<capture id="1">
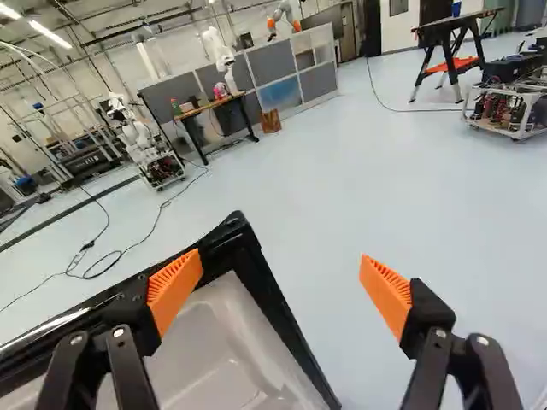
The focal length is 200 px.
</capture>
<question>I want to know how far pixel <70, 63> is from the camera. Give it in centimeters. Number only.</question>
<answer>530</answer>
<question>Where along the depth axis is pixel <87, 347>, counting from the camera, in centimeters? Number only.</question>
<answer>10</answer>
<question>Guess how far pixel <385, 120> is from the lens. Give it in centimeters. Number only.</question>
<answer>252</answer>
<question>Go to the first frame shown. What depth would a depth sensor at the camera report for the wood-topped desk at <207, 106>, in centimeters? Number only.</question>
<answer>290</answer>
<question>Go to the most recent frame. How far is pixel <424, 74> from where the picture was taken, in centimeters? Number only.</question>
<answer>249</answer>
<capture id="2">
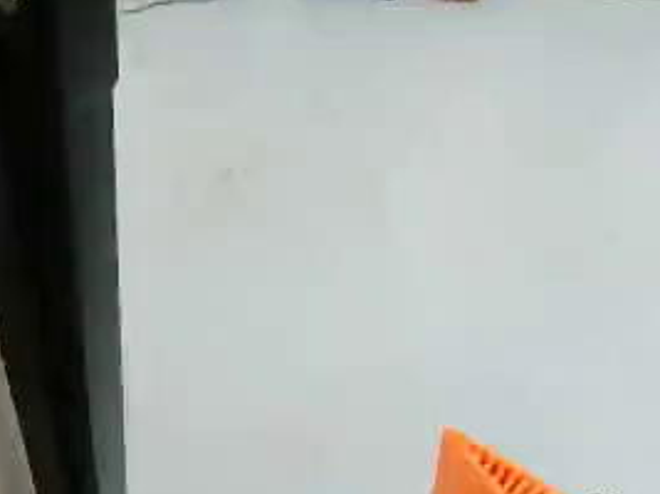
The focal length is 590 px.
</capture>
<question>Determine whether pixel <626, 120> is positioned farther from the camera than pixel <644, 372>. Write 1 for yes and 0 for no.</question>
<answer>1</answer>
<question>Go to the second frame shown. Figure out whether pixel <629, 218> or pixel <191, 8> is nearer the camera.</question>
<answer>pixel <629, 218></answer>
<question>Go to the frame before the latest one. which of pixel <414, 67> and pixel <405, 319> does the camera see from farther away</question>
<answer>pixel <414, 67></answer>
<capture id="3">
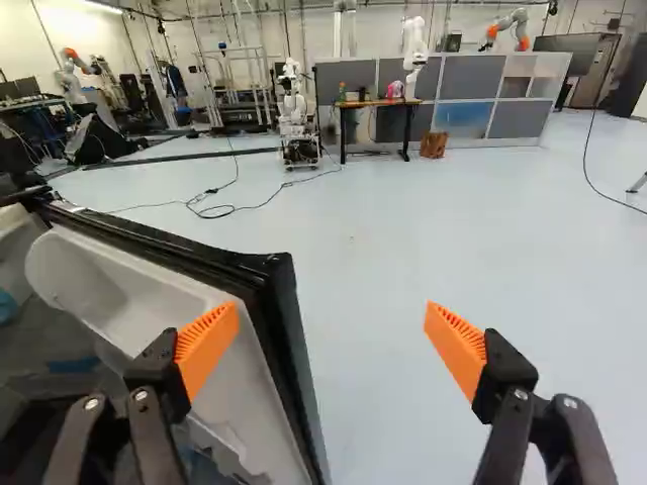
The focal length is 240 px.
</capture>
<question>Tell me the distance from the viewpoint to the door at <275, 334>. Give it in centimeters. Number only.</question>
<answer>19</answer>
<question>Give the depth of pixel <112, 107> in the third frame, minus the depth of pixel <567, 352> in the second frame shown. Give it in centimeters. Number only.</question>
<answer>480</answer>
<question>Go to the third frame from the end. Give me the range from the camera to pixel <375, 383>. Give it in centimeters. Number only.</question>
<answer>67</answer>
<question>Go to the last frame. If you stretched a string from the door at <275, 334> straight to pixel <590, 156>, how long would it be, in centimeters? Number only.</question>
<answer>491</answer>
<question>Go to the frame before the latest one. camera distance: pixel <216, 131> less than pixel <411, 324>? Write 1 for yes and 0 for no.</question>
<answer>0</answer>
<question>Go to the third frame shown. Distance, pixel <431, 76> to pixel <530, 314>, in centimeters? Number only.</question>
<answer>341</answer>
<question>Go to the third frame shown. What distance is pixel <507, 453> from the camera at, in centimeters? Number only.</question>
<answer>8</answer>
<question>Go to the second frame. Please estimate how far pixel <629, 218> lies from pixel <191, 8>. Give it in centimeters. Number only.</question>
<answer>198</answer>
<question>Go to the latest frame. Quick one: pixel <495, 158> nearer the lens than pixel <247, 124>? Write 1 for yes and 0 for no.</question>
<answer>1</answer>
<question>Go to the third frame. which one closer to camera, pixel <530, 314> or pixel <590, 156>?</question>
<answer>pixel <530, 314></answer>
